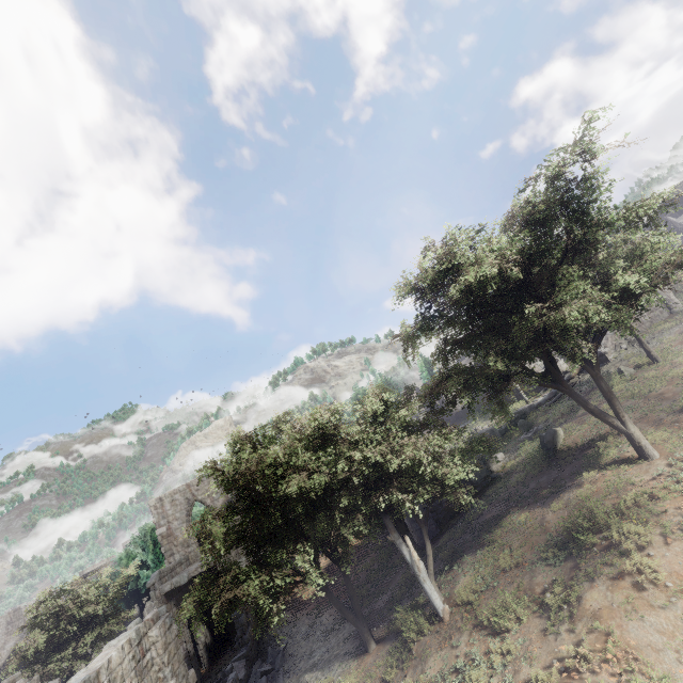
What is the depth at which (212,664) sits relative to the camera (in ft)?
68.1

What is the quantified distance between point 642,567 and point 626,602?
1.03 m

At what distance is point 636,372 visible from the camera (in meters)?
21.0

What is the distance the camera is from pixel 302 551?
13016 millimetres

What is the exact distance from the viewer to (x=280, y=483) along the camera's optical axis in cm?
1248

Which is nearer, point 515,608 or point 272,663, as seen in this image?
point 515,608

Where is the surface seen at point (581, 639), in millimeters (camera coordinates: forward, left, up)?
(8250, -5788, -7206)

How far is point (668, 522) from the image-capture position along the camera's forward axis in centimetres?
962

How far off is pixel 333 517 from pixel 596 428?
14544mm

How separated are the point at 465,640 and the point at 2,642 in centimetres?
6813

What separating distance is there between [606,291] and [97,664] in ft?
66.5

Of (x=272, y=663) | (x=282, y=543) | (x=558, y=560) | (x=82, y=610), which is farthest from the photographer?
(x=82, y=610)

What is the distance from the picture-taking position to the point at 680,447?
41.7ft

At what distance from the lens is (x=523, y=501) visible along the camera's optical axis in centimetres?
1580

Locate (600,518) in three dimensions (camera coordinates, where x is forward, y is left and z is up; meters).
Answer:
(11.03, -8.36, -5.71)

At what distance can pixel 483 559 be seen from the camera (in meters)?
13.4

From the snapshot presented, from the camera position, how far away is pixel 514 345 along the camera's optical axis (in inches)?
507

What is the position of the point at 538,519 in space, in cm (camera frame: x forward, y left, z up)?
(1394, -804, -725)

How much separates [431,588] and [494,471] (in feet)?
40.3

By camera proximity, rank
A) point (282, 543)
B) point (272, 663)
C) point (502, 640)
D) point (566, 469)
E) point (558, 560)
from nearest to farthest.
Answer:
point (502, 640) < point (558, 560) < point (282, 543) < point (566, 469) < point (272, 663)

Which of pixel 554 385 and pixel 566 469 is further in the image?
pixel 566 469

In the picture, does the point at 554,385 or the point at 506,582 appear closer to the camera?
the point at 506,582

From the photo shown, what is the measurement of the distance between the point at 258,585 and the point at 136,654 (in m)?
3.60
